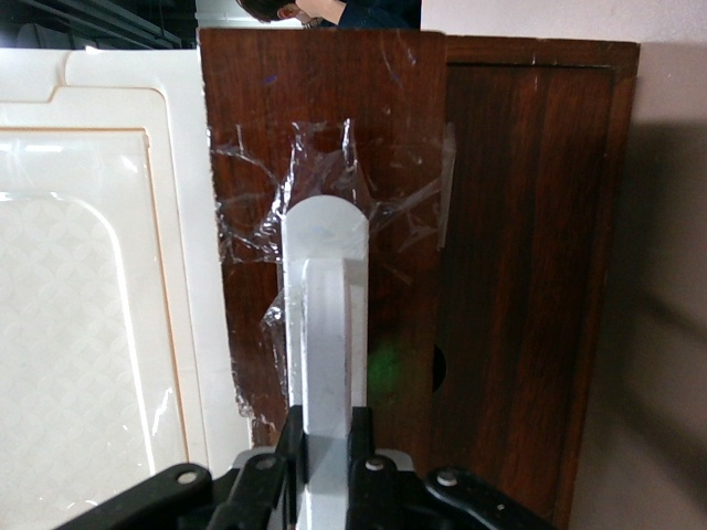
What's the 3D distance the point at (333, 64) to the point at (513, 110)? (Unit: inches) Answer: 4.7 in
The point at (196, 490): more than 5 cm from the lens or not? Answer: yes
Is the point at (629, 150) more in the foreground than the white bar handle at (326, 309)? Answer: no
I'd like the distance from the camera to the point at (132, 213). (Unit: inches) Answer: 8.8 in
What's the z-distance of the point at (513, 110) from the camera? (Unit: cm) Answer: 21.7 cm
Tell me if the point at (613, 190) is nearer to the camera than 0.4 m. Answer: yes
